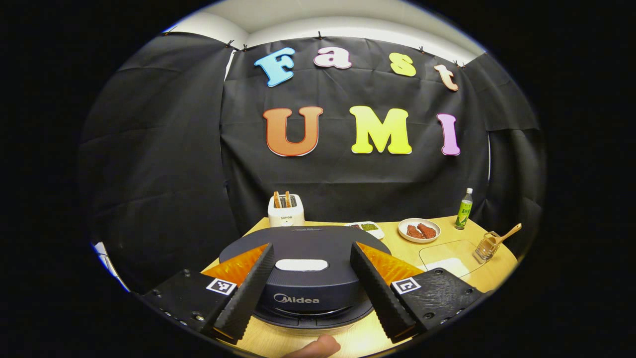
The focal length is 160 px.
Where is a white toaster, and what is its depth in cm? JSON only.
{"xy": [285, 211], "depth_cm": 50.2}
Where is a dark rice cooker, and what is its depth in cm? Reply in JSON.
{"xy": [303, 288], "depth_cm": 9.8}
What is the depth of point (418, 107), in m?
0.721
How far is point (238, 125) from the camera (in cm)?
76.6
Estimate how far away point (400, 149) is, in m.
0.787
